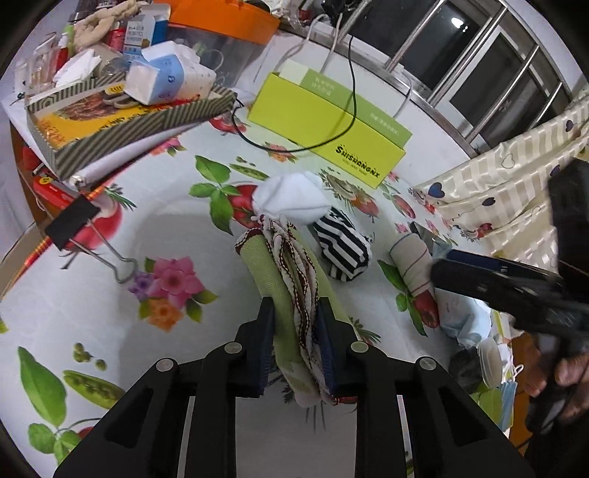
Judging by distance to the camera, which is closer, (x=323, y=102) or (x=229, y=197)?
(x=229, y=197)

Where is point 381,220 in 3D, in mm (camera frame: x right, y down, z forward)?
(137, -41, 330)

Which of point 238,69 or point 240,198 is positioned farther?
point 238,69

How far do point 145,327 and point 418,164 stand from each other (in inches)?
24.91

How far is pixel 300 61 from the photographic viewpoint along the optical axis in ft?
1.342

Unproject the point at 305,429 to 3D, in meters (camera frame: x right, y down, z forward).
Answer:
(0.008, 0.120, 0.113)

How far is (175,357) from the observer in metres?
0.110

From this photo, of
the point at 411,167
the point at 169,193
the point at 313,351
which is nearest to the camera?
the point at 313,351

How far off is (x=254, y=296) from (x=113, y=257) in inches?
4.27

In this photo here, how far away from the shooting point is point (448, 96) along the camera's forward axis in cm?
40.8

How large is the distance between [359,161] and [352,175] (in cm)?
3.1

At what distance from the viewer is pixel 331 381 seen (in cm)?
6.5

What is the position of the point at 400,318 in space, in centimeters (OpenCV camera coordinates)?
(11.8, 7.8, 21.9)

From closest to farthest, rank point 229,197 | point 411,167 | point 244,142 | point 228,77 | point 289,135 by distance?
point 229,197 → point 244,142 → point 289,135 → point 228,77 → point 411,167

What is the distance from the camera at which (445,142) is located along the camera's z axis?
0.438 meters

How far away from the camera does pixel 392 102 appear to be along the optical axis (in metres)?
0.423

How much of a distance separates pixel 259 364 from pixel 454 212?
68.0 cm

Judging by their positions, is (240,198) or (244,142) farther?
(244,142)

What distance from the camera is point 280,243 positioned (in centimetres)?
12.0

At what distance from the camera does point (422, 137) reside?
45.3cm

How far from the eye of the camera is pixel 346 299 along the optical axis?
7.88 inches

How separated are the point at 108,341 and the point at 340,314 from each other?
0.139 meters

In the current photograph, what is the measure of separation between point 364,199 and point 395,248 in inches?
4.73
